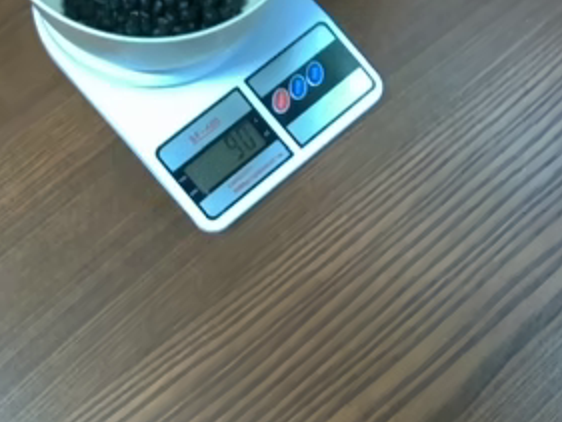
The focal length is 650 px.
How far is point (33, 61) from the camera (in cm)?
42.1
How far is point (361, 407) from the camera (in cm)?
38.6
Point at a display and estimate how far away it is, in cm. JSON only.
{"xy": [239, 143], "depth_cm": 39.5}
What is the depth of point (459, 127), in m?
0.426
